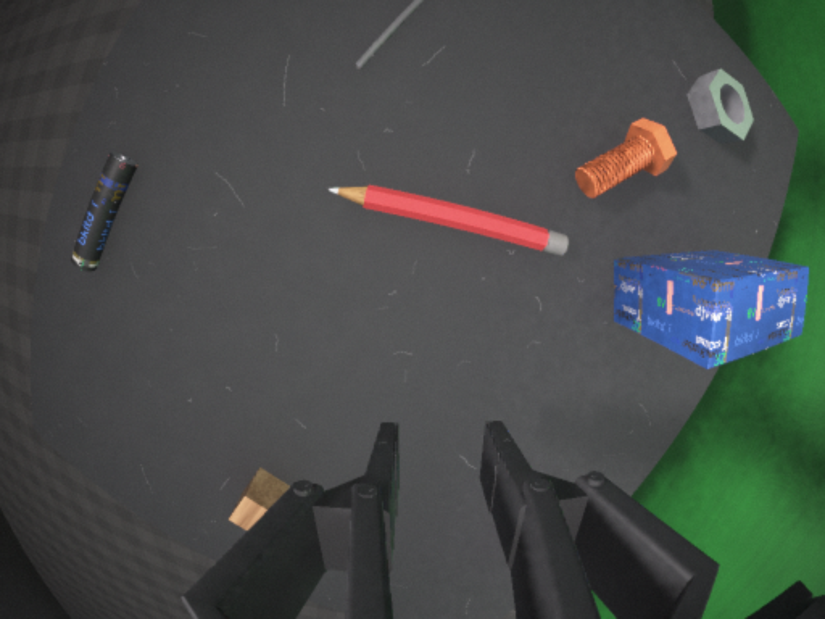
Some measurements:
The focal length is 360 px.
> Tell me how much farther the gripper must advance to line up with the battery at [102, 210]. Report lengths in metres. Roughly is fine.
0.04 m
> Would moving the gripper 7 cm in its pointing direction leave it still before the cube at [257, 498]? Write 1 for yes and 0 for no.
0
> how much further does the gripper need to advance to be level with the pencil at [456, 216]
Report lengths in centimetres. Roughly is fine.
5 cm
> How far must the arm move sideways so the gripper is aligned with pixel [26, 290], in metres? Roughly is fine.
0.29 m to the left
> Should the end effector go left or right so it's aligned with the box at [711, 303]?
right
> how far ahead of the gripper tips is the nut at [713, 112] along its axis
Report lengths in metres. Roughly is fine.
0.04 m
